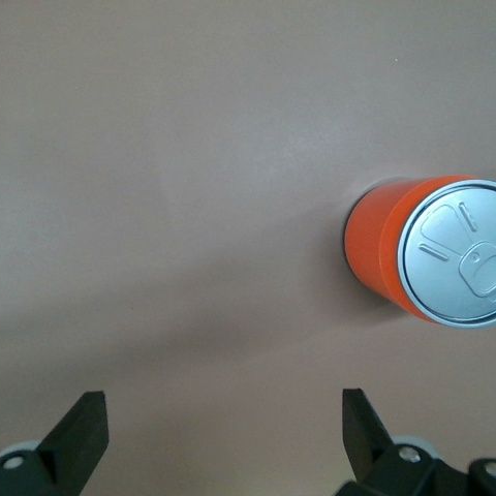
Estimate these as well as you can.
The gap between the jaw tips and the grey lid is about 15 inches.
